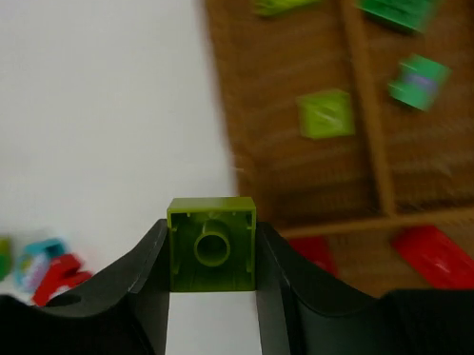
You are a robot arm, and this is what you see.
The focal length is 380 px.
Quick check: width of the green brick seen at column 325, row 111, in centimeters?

The green brick seen at column 325, row 111: about 4.2 centimeters.

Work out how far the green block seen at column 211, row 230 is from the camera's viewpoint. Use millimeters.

Looks like 128 millimeters.

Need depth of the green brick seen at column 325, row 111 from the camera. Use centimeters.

Maybe 30.8 centimeters.

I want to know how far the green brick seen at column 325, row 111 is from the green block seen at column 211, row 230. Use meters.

Close to 0.214 meters.

